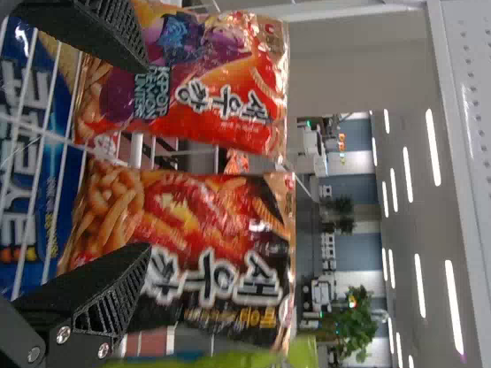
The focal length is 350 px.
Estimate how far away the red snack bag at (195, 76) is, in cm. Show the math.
Real span ≈ 20.4 cm
Endpoints: (82, 67), (287, 84)
Span in the image = √((287 - 82)² + (84 - 67)²) = 206 px
Depth = focal length × real span / span in the image = 350 × 20.4 / 206 = 34.7 cm
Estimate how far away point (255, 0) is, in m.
1.50
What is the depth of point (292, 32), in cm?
154.2
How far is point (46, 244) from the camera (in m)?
0.32
